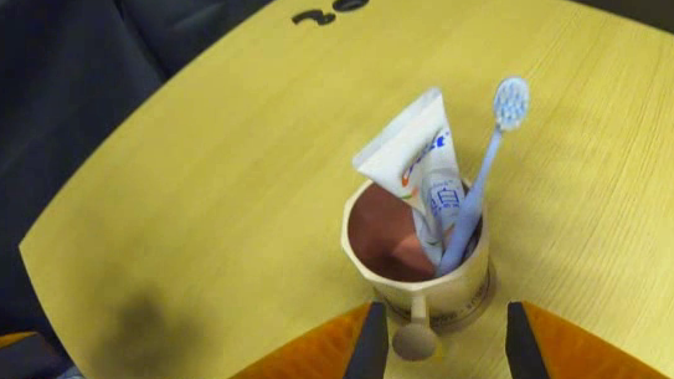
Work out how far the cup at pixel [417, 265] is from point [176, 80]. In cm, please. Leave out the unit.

45.5

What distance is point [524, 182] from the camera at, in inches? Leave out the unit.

11.5

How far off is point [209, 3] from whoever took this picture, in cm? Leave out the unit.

75.1

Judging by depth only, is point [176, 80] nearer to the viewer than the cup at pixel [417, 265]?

no

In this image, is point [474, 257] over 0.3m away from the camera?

no

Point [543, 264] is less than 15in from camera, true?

yes

